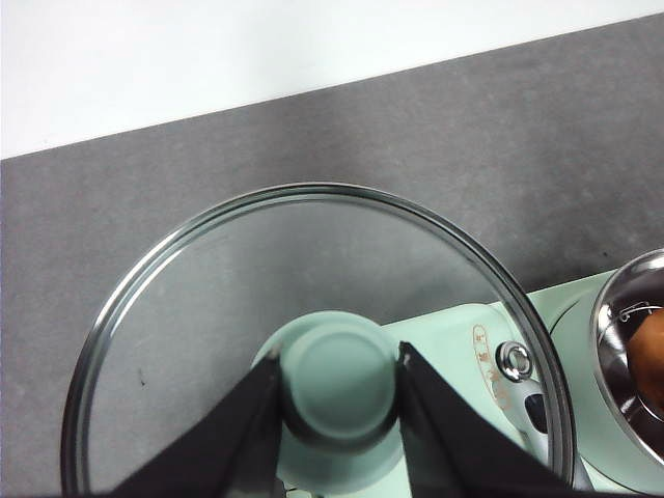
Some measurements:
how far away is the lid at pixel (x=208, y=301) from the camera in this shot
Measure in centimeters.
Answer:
Around 44.9 centimeters.
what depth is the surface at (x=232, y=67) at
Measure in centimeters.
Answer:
It's roughly 50.7 centimeters from the lens.
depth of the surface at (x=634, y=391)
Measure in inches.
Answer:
It's about 12.9 inches away.
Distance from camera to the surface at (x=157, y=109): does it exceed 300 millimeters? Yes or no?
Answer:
Yes.
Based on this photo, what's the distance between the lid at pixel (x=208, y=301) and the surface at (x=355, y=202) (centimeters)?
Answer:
approx 30.7 centimeters
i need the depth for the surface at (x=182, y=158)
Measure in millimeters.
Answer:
Somewhere near 525 millimeters.
